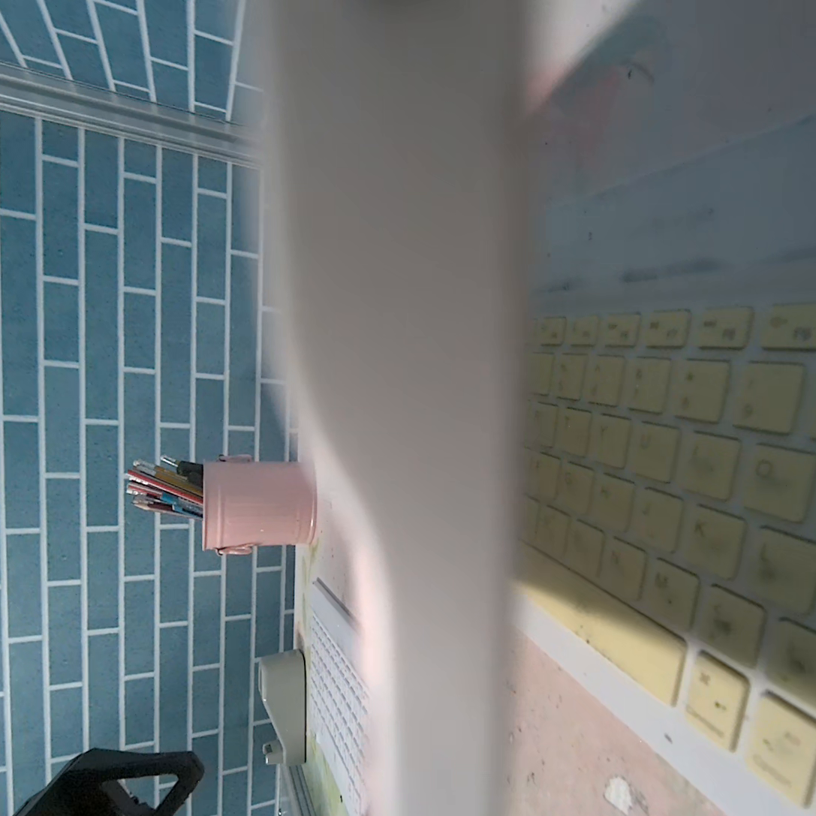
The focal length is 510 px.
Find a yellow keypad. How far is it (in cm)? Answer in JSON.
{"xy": [790, 736], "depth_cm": 10.9}
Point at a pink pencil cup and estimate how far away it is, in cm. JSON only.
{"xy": [260, 498], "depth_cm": 53.1}
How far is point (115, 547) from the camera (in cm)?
63.9
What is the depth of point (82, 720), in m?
0.644
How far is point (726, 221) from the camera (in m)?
0.123
